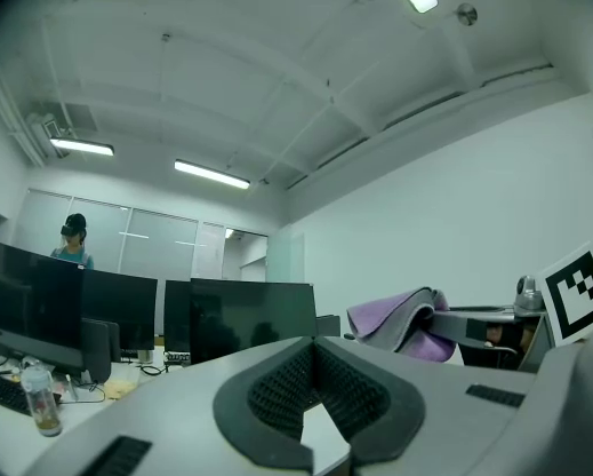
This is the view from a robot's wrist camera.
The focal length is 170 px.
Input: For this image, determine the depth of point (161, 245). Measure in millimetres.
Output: 2722 mm.
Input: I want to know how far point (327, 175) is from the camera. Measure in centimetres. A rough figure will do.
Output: Close to 333 cm.
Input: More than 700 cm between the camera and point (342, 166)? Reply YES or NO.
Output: NO
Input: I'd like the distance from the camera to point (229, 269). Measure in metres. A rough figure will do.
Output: Approximately 3.71 m.
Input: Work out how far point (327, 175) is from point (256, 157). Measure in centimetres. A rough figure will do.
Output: About 145 cm apart.
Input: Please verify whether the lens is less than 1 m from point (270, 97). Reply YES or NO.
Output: NO
